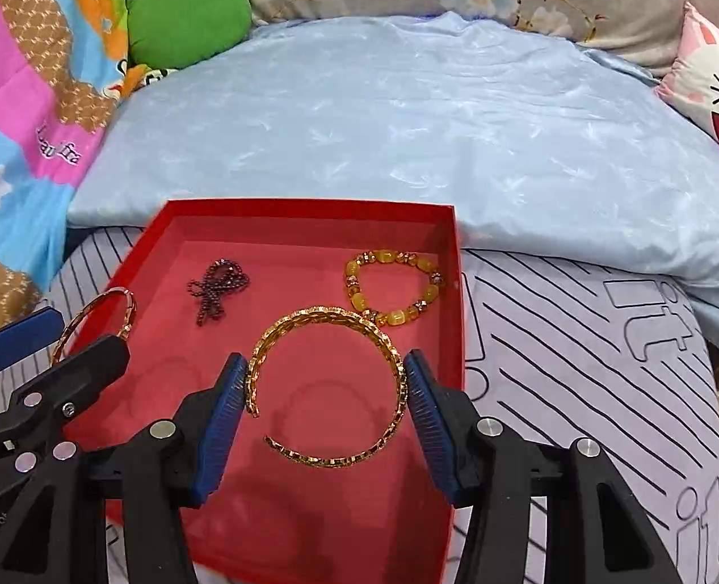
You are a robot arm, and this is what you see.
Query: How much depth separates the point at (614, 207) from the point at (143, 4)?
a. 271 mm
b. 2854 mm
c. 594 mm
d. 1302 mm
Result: a. 271 mm
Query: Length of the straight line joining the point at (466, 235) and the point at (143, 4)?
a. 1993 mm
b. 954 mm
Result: b. 954 mm
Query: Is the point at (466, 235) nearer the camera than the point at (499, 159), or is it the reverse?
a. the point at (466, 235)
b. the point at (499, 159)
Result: a. the point at (466, 235)
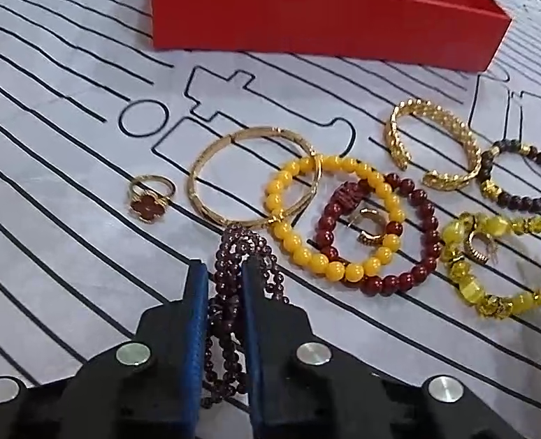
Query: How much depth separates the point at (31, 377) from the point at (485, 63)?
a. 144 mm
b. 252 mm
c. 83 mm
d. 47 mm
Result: a. 144 mm
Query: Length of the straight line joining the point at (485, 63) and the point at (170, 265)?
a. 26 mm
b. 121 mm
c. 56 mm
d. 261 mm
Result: d. 261 mm
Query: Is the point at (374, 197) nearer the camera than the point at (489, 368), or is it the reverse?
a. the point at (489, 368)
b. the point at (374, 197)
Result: a. the point at (489, 368)
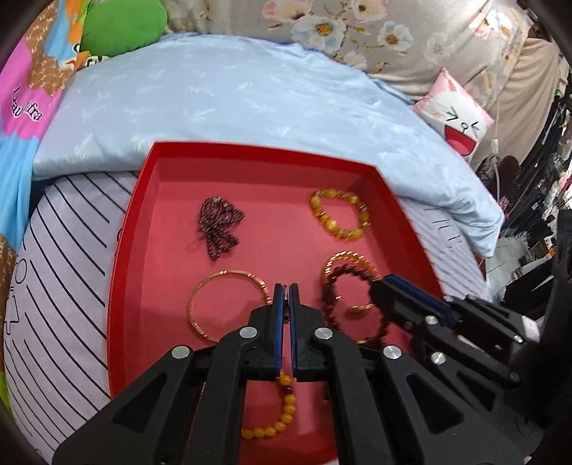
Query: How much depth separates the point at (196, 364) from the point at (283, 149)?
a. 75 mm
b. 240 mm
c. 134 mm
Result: c. 134 mm
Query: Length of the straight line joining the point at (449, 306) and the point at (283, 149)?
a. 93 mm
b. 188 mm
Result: b. 188 mm
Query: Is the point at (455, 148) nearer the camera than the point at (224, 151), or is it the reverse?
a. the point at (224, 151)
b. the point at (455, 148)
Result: a. the point at (224, 151)
